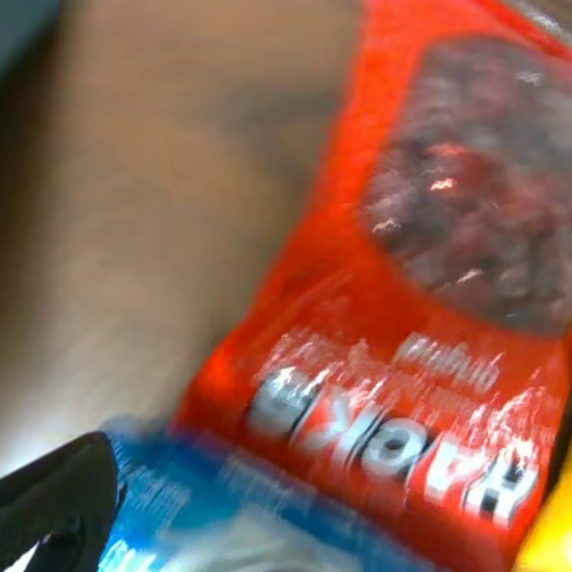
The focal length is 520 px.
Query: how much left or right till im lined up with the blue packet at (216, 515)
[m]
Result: 0.032 m left
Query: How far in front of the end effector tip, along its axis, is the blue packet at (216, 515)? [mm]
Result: approximately 13 mm
